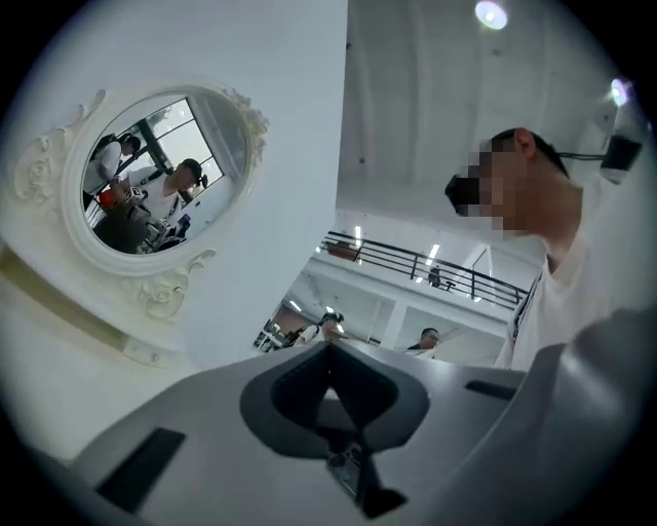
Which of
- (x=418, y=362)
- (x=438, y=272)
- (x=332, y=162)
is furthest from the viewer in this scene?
(x=438, y=272)

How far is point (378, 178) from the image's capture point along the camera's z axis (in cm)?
402.6

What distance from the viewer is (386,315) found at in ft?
11.97

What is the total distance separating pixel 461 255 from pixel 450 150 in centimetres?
320.6

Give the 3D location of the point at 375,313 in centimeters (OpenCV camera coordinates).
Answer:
(124.0, 127.5, 377.6)

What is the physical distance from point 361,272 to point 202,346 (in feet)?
8.93

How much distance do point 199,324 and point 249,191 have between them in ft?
1.86

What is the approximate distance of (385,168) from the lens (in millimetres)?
3750

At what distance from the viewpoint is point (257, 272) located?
0.73 m

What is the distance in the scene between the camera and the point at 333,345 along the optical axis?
9.8 centimetres

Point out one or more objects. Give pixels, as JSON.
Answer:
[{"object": "mirror", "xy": [155, 176]}]

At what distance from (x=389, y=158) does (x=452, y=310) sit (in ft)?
12.74

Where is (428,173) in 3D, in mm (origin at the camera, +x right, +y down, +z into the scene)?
(2635, -2354, 3264)

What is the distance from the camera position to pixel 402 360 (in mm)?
71

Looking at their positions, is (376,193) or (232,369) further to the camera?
(376,193)

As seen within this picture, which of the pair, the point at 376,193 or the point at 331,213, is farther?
the point at 376,193

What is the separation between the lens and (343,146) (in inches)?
148.11

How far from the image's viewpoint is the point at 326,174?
3.220ft
